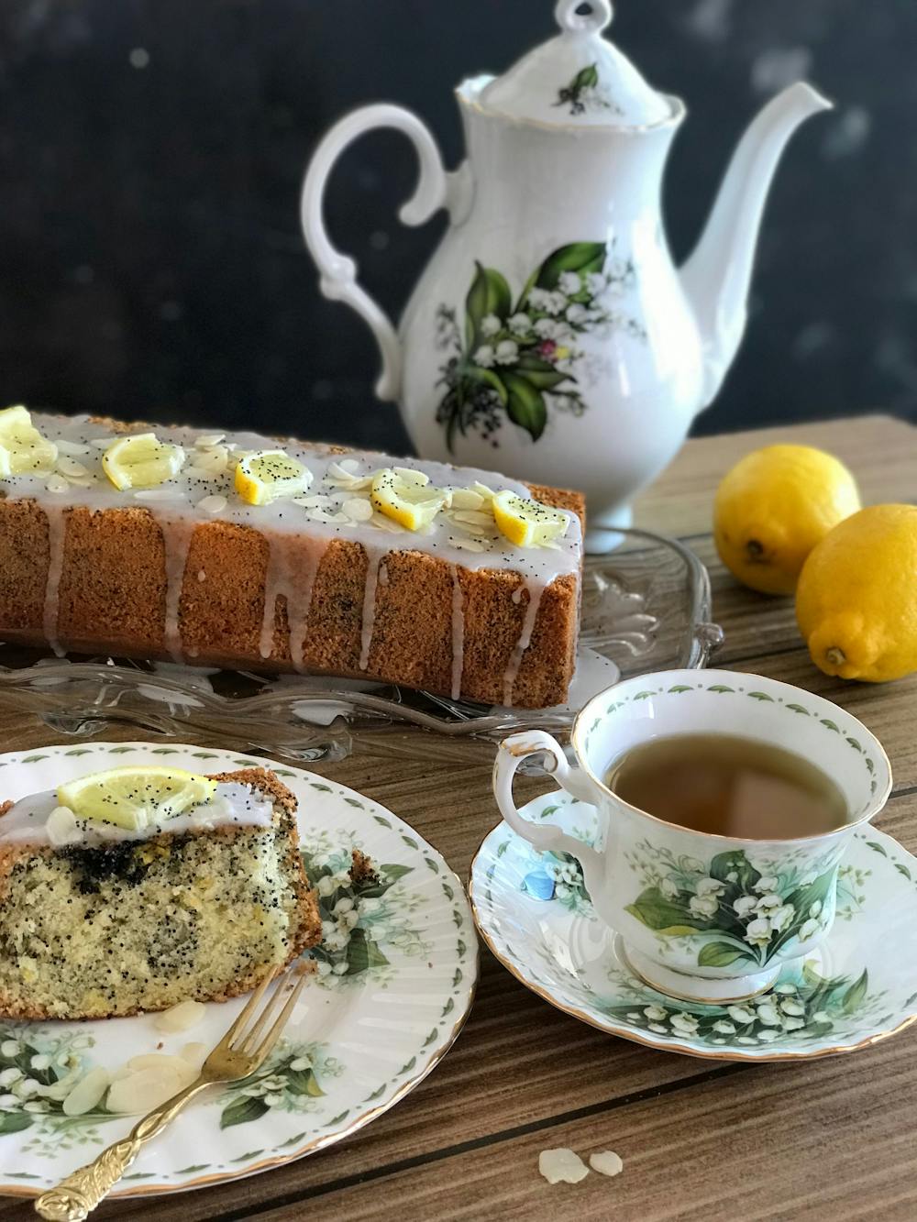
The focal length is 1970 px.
Measured in 3D, the distance from the teapot handle at 409,214 to the lemon wedge on cake slice at 135,796 is 13.3 in.
The camera depth at the teapot handle at 409,214 is 31.9 in.
The camera sees the lemon wedge on cake slice at 135,796 at a depth of 22.0 in.
